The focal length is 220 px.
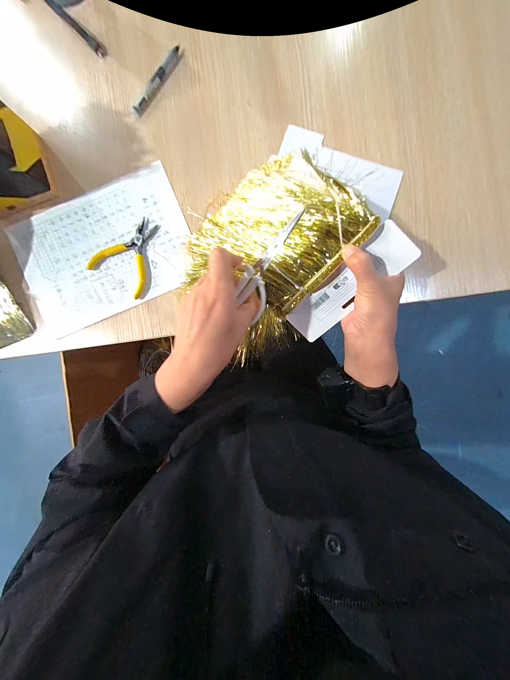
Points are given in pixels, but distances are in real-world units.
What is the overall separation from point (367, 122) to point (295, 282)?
10.74 inches

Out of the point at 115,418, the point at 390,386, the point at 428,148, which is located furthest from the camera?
the point at 428,148

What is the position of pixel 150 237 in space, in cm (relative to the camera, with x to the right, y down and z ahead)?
(-15.6, -15.3, 32.5)

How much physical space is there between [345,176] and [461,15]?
0.298 metres

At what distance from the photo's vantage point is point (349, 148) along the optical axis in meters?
0.323

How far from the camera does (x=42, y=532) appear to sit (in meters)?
0.211

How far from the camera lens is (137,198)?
1.073 ft

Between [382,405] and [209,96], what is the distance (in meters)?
0.510

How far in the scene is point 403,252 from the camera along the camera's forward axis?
0.247m

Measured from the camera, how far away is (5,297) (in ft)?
1.038

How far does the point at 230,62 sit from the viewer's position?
325 millimetres

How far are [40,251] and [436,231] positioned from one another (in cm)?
59.2

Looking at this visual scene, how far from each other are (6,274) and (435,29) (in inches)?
28.70

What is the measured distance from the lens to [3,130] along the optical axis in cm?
27.8

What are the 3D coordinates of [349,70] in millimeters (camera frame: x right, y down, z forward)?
(140, -401, 324)

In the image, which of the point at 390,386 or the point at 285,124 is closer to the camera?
the point at 390,386

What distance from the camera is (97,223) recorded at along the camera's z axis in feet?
1.082

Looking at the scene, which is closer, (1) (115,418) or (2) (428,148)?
(1) (115,418)

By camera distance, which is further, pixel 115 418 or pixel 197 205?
pixel 197 205

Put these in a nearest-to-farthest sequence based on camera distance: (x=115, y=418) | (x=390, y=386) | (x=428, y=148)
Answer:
1. (x=115, y=418)
2. (x=390, y=386)
3. (x=428, y=148)

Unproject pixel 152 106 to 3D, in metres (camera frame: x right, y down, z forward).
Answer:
(-0.153, -0.349, 0.326)

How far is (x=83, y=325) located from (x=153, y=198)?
218 mm

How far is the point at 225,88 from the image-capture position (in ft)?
1.071
